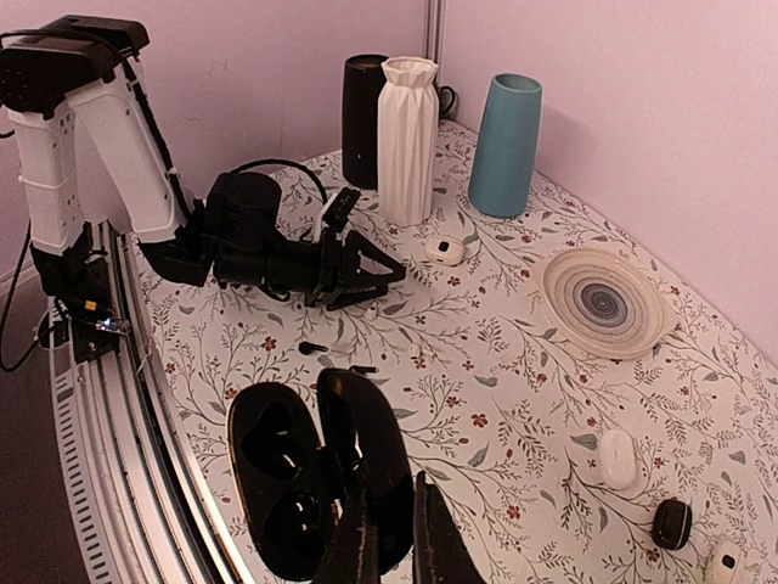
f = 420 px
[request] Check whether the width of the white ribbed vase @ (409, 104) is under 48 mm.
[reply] no
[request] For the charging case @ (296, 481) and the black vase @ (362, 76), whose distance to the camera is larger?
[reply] the black vase
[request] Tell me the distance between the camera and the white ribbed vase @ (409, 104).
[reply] 476 mm
